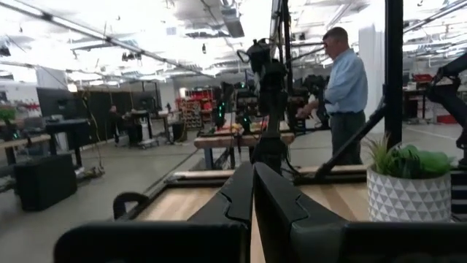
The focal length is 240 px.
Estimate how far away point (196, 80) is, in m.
5.447
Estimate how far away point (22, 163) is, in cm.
276.3
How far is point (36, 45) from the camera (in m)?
4.207
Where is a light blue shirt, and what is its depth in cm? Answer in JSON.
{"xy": [346, 93], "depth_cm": 176.6}
